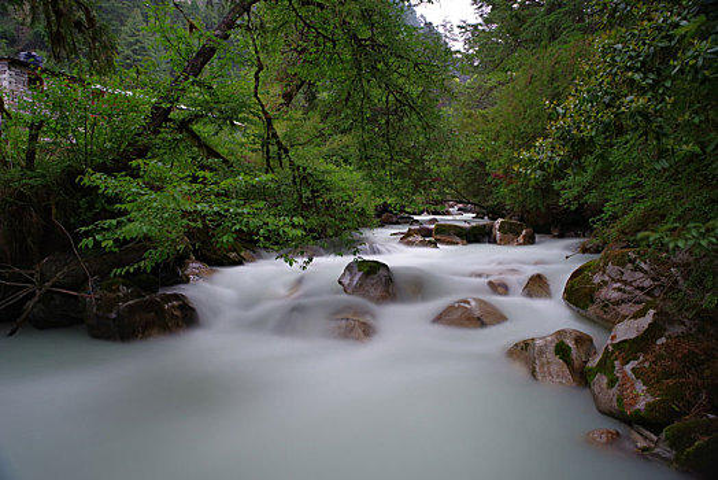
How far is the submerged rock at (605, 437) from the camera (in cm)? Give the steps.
Edge pixels: (585, 436), (620, 436)
Actual size ≈ 26.8 cm
Size in the image = 620 − 585 = 35 px
Focal length ≈ 350 px
Depth = focal length × actual size / size in the image = 350 × 26.8 / 35 = 268.0 cm
